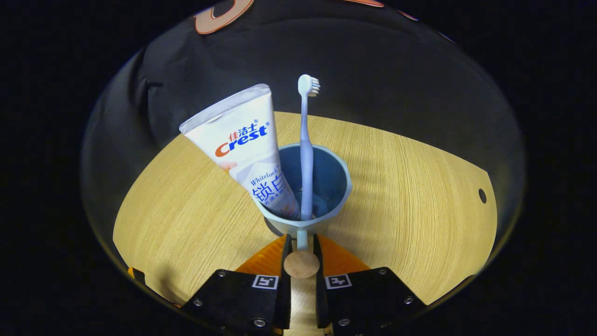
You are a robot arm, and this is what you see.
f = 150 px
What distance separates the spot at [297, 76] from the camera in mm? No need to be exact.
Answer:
Approximately 251 millimeters.
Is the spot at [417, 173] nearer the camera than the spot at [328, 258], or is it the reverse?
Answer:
The spot at [328, 258].
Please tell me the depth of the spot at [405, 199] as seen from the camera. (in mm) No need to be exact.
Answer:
Approximately 171 millimeters.
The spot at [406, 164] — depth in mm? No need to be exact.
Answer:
Approximately 213 millimeters.
